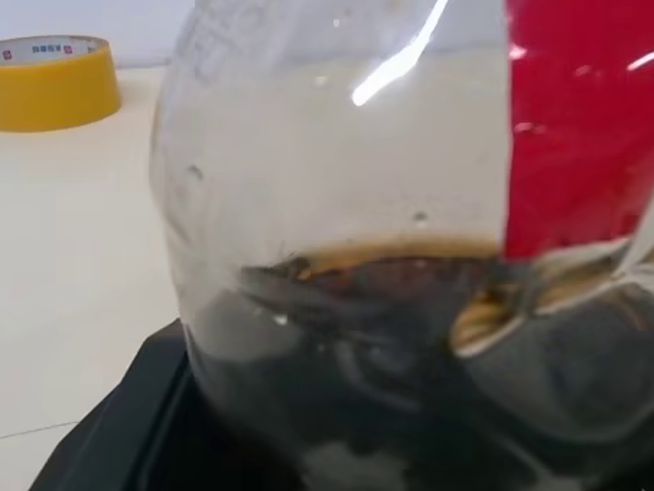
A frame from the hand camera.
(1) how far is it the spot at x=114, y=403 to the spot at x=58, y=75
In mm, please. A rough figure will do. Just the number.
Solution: 392
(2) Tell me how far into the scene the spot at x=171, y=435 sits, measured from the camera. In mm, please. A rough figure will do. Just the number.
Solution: 65
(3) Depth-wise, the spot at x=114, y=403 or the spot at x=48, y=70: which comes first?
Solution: spot at x=114, y=403
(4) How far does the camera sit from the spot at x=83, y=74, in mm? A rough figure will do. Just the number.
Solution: 412
